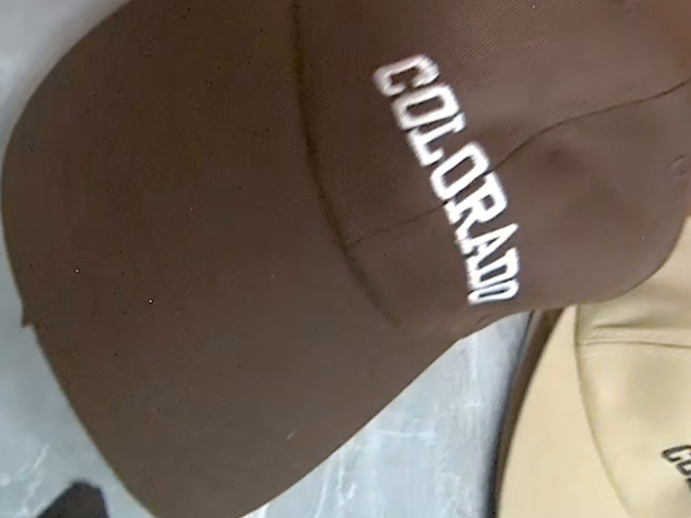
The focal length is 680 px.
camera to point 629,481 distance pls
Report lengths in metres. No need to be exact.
about 0.33 metres
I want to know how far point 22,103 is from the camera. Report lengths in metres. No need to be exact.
about 0.19 metres
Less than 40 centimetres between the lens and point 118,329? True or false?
true
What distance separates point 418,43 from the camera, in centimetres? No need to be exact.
about 17 centimetres
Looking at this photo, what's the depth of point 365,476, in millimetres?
about 275 millimetres
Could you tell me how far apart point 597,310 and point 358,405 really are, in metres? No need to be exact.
about 0.14 metres
